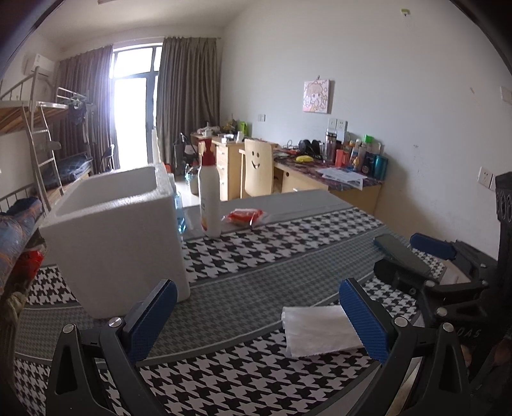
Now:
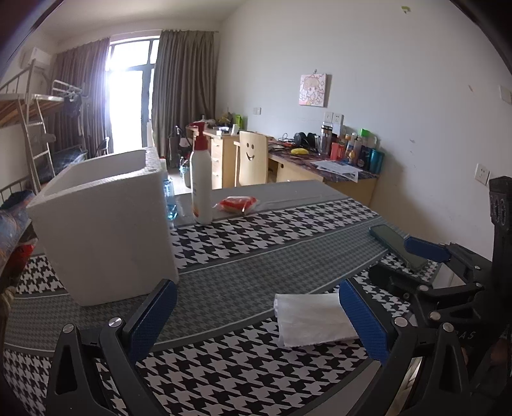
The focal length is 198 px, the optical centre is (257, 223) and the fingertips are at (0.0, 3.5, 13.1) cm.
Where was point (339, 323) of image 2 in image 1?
[343, 334]
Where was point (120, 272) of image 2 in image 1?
[133, 287]
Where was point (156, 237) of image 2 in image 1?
[167, 253]
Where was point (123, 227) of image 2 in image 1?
[136, 246]
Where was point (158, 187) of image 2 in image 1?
[170, 208]
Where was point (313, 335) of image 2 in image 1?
[319, 345]
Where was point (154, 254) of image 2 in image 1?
[167, 271]
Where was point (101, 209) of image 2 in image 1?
[114, 231]
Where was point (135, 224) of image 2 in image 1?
[148, 244]
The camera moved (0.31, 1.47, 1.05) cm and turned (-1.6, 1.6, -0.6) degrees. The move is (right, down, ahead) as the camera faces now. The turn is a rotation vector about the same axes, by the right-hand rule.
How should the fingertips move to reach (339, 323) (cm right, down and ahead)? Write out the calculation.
Match in image 1: (343, 334)
Lens distortion: too large to triangulate
Estimated depth ≈ 19.3 cm
Right of the camera ≈ 9.5 cm
Down from the camera ≈ 11.6 cm
From the fingertips = (right, down, depth) − fingertips = (9.5, 11.6, 19.3) − (0.0, 3.5, 13.1) = (9.5, 8.1, 6.2) cm
Is that point where the fingertips would close? no
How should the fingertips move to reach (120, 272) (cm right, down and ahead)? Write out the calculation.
Match in image 1: (133, 287)
Lens distortion: too large to triangulate
Estimated depth ≈ 18.7 cm
Right of the camera ≈ -16.1 cm
Down from the camera ≈ 5.8 cm
From the fingertips = (right, down, depth) − fingertips = (-16.1, 5.8, 18.7) − (0.0, 3.5, 13.1) = (-16.1, 2.3, 5.6) cm
Is that point where the fingertips would close? no
